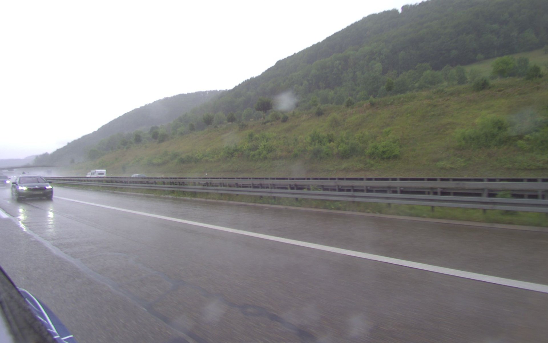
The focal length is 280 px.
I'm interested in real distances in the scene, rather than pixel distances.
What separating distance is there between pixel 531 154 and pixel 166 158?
74.0 m

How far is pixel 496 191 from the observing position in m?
9.07

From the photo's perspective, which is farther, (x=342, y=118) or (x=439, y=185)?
(x=342, y=118)

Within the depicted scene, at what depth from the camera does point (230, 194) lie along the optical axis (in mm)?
15426

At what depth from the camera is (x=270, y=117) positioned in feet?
242

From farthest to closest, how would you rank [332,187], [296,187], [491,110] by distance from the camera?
[491,110] → [296,187] → [332,187]

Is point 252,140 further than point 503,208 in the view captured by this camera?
Yes

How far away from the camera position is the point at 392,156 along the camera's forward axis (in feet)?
109

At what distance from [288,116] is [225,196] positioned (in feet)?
192

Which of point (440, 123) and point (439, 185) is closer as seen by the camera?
point (439, 185)

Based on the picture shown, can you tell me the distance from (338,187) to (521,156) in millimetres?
23163

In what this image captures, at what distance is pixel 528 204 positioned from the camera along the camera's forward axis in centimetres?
732

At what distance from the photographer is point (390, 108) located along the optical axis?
50.5m

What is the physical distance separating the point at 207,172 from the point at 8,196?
36.0m

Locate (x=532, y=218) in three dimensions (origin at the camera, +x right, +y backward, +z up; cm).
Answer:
(673, -730, -120)

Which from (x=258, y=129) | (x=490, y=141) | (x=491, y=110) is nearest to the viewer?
(x=490, y=141)

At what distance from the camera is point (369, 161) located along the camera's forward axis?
33682mm

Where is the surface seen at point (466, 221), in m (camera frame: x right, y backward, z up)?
(5.57, -8.06, -1.39)

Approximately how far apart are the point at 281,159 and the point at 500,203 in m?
38.7

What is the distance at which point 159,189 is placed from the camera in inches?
791

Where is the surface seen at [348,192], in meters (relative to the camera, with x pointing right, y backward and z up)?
(2.89, -10.48, -0.77)

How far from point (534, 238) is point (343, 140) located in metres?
34.8

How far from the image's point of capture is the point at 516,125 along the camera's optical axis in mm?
29755
